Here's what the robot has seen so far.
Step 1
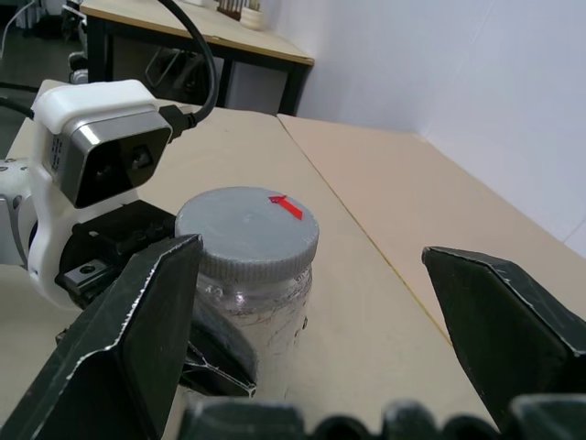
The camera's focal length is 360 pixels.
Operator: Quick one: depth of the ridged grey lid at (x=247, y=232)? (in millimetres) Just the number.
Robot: 123
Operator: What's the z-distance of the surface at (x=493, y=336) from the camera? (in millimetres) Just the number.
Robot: 73
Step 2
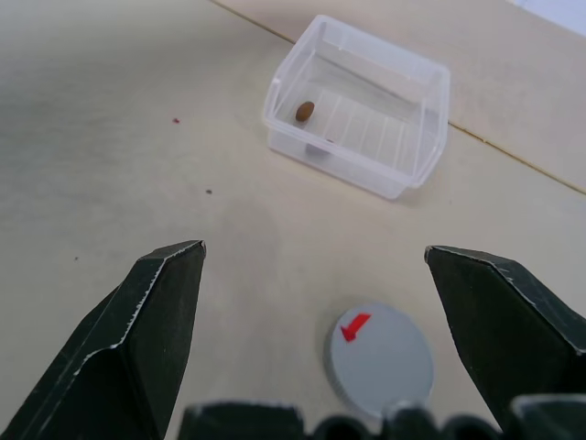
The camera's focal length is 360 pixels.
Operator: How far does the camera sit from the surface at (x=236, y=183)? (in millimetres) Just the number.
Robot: 200
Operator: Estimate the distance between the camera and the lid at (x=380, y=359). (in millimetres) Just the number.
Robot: 156
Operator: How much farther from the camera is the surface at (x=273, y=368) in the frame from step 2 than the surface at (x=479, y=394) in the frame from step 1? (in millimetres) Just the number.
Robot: 67
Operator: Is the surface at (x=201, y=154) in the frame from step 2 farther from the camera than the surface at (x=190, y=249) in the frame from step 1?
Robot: Yep.
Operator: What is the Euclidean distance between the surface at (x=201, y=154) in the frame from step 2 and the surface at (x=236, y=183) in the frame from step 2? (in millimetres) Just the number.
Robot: 27
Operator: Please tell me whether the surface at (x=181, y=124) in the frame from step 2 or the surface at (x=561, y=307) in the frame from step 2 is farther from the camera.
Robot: surface at (x=181, y=124) in the frame from step 2
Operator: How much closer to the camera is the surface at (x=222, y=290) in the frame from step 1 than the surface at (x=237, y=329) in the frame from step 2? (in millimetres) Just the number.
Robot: 36
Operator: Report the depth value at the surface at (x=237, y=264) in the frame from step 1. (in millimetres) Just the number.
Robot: 111
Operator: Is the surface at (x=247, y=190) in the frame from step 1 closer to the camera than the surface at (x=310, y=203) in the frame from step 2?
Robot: Yep.
